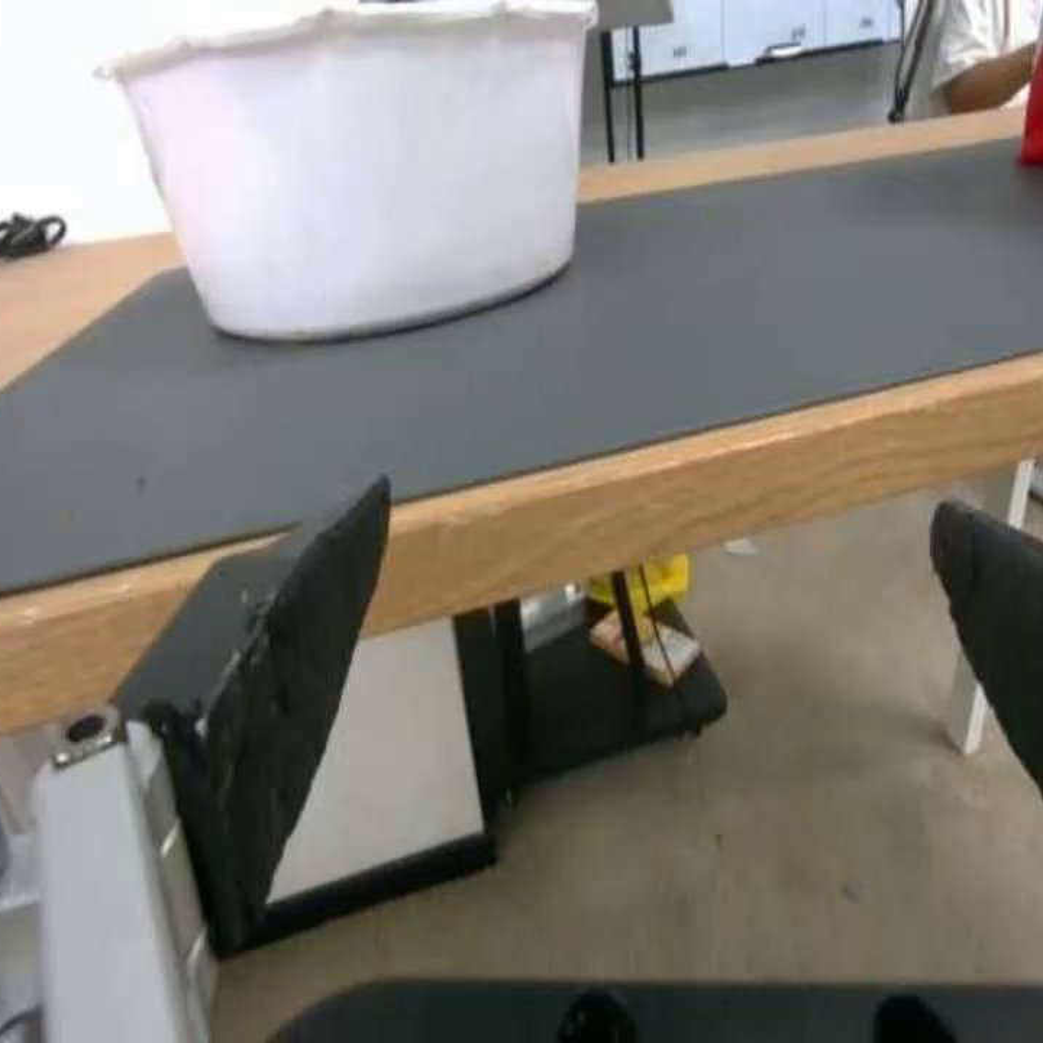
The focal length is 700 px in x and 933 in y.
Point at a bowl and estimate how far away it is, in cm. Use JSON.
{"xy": [358, 176], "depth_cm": 28.0}
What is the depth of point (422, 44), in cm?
26.9
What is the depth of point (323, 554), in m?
0.105
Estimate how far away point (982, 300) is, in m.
0.287
